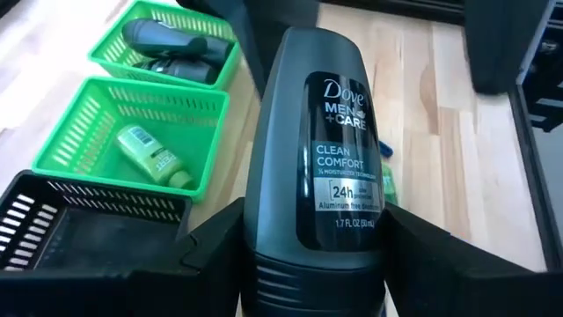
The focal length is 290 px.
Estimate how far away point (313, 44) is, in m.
0.09
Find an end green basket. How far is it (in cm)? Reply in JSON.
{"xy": [180, 113], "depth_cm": 31.6}
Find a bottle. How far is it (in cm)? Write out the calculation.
Pixel: (143, 149)
Opposite edges: (142, 169), (164, 147)
Size in the image = sqrt((164 - 142)^2 + (169 - 147)^2) = 31 px
True size: about 3.0 cm
Distance from the camera = focal length * true size / size in the image = 290 * 3.0 / 31 = 28.1 cm
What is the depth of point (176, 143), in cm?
32.1
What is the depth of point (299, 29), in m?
0.09
